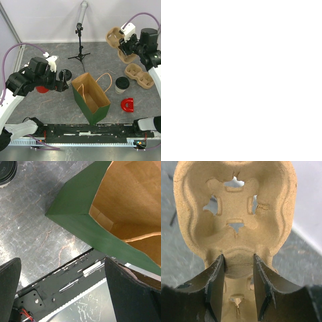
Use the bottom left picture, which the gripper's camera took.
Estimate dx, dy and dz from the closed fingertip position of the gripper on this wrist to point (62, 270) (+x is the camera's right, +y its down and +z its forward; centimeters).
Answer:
(-3.9, 7.0, 30.0)

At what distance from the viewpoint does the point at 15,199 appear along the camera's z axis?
1.192 feet

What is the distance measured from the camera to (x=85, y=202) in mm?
182

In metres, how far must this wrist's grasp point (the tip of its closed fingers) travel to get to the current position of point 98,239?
0.128

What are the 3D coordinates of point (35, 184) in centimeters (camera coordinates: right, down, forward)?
(-12.0, -15.4, 37.9)

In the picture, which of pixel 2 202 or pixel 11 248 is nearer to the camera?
pixel 2 202

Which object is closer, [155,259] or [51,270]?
[155,259]

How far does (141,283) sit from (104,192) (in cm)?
28.4

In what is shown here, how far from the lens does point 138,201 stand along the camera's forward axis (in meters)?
0.297

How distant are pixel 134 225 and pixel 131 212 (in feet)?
0.217

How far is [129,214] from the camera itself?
1.215 feet

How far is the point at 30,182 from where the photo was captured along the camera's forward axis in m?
0.373

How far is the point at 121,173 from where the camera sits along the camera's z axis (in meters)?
0.244

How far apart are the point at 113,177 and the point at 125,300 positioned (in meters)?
0.226

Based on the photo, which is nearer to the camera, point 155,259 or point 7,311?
point 7,311

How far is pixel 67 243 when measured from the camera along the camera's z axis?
1.453ft

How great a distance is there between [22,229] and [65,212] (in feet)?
0.653

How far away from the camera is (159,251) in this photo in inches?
11.85

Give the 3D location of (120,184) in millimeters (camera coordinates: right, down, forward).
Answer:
(72, -104, 275)

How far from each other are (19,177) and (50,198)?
3.84 inches

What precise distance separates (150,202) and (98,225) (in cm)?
15.5

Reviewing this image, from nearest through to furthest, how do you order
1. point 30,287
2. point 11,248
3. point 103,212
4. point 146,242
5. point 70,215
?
point 70,215
point 146,242
point 11,248
point 30,287
point 103,212

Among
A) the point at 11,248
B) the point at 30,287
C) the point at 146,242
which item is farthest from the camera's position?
the point at 30,287

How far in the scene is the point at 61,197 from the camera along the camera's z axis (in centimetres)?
32.0

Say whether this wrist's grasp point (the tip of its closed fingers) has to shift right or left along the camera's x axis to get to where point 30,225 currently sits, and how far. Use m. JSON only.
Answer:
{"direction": "left", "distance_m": 0.118}

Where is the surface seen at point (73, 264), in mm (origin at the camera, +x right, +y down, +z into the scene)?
(-22, 74, 464)

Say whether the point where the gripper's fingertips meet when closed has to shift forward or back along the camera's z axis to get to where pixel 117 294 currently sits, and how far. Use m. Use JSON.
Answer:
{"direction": "back", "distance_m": 0.032}
